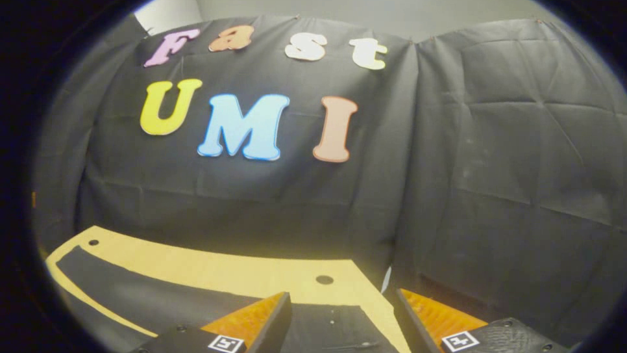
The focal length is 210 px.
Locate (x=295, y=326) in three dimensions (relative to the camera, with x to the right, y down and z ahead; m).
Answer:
(-0.049, 0.323, 0.313)

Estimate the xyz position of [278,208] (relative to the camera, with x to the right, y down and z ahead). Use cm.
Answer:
(-13.1, 13.2, 77.6)

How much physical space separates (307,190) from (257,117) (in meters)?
0.37

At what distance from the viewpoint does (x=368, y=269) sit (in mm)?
847

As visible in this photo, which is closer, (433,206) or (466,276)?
(466,276)

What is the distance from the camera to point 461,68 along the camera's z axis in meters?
0.66

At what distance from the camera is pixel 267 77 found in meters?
0.74

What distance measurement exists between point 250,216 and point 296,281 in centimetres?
34.1

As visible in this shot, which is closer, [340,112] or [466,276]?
[466,276]

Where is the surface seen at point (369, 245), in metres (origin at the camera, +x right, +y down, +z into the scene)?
(0.236, 0.333, 0.838)

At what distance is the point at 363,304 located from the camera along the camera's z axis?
0.41m

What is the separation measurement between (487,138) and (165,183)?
117.9cm

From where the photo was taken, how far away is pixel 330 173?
33.05 inches

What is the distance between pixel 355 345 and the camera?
0.26m

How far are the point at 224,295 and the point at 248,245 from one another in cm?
35.6

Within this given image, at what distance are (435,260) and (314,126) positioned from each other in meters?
0.76

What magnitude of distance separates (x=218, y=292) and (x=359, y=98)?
0.94 metres

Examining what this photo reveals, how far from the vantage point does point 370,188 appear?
2.790ft

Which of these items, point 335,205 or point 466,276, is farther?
point 335,205

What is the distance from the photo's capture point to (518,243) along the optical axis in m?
0.38

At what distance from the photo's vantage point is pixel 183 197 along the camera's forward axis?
2.154ft
